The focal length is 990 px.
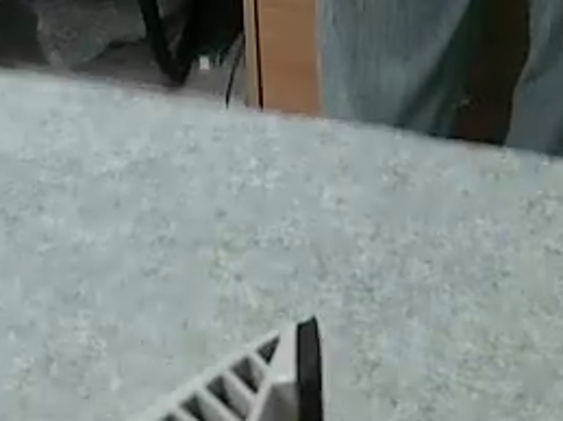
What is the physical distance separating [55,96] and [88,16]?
4.504 ft

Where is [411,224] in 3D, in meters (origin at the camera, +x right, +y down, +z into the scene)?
(0.070, 0.008, 0.524)

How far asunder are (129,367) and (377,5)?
0.536 metres

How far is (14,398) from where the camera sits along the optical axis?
44.6cm

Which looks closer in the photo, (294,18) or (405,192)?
(405,192)

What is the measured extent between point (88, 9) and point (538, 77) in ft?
3.990

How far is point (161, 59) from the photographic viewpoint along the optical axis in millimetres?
1780

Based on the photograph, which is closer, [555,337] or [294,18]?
[555,337]

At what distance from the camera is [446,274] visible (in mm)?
497

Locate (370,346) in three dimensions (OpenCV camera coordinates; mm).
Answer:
(42, 64, 464)

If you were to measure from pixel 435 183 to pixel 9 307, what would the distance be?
232mm

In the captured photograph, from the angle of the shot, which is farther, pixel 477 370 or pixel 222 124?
pixel 222 124

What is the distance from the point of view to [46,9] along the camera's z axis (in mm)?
1949

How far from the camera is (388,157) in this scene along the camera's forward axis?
56.3 cm

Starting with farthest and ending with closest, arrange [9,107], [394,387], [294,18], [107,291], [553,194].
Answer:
[294,18], [9,107], [553,194], [107,291], [394,387]

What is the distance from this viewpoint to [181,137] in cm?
57.6

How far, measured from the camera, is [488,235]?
0.518 meters

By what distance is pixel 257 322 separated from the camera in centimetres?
47.6

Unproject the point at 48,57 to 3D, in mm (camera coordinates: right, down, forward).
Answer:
(-425, -282, 1851)

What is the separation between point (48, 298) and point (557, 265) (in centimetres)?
25.5

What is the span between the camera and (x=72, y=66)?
1.818 metres

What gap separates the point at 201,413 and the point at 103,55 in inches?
70.03

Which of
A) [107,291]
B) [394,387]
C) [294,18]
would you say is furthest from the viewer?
[294,18]
